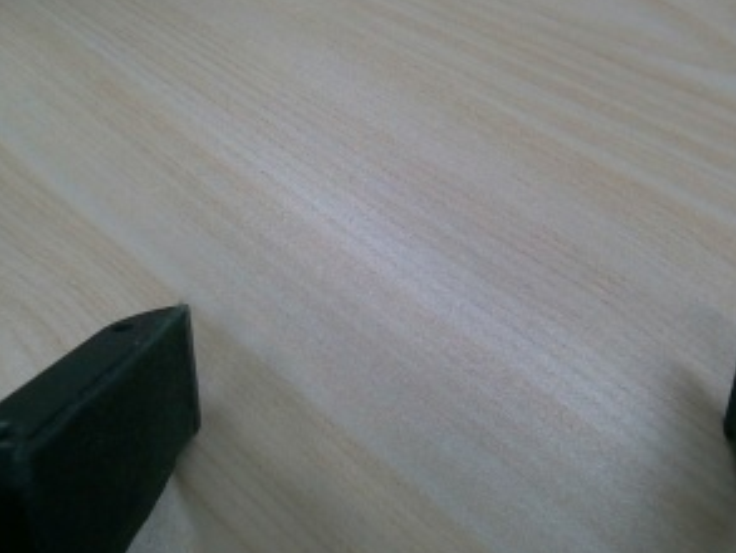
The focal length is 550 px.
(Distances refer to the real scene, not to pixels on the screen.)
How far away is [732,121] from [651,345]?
0.211 ft

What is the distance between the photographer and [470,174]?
4.82 inches

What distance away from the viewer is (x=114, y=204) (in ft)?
0.407

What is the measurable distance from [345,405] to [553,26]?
113 mm

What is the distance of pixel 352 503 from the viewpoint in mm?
93

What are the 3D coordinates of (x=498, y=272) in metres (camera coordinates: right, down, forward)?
(0.027, -0.001, 0.111)

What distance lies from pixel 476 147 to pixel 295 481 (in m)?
0.082

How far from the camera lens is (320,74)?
0.139m

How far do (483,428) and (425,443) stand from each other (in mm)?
11

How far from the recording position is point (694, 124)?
125 millimetres

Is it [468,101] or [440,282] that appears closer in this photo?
[440,282]

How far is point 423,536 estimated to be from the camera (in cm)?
9.0

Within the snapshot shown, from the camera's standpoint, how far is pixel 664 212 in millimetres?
115

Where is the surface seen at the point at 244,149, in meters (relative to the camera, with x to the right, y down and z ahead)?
(-0.028, -0.029, 0.129)

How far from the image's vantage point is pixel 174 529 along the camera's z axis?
9.3cm

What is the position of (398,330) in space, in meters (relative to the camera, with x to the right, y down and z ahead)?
(0.006, 0.011, 0.107)

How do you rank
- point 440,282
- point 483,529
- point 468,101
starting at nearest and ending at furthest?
point 483,529, point 440,282, point 468,101

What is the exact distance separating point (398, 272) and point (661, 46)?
0.095m

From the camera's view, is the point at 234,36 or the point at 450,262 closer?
the point at 450,262

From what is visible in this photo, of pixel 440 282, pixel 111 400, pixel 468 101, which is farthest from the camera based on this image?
pixel 468 101

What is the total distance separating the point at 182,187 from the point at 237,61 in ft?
0.131

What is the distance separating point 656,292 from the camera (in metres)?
0.107
